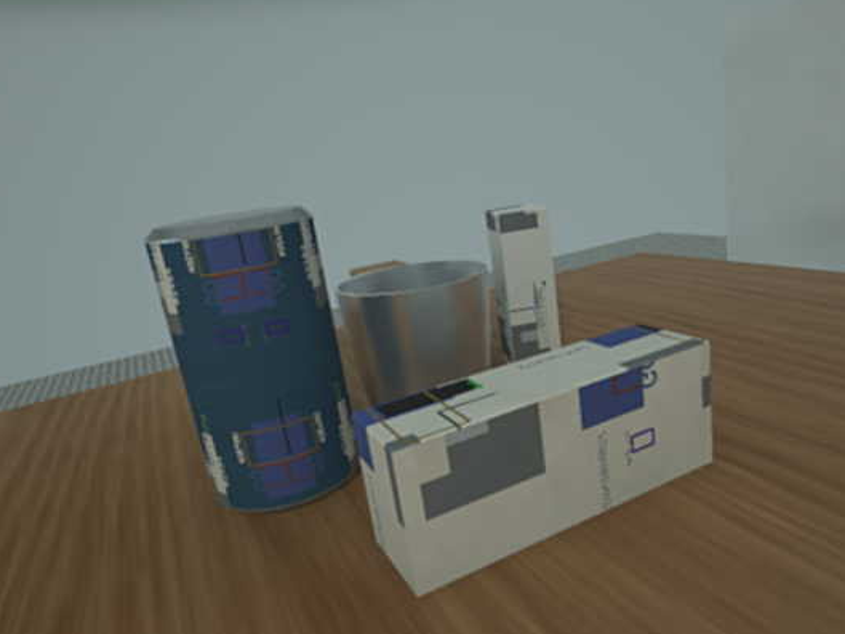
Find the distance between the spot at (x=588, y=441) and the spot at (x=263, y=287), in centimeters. 13.4 centimetres
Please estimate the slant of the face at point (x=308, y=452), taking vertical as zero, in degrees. 0°
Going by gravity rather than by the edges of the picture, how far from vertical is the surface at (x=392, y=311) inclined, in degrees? 3°
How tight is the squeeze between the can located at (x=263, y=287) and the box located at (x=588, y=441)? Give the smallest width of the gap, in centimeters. 4.3 centimetres
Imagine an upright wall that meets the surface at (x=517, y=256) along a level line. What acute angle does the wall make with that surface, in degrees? 0°
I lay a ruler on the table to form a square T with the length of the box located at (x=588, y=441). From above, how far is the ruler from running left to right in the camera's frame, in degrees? 68°
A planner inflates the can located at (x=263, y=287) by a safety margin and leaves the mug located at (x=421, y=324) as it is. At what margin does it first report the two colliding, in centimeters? 2.1 centimetres
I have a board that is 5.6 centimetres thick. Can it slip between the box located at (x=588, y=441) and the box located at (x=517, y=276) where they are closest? yes
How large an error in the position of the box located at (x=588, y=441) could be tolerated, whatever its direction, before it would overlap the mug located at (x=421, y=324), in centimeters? 7.0 centimetres
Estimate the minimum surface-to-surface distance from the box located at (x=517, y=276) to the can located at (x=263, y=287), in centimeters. 11.6 centimetres
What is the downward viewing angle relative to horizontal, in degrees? 14°
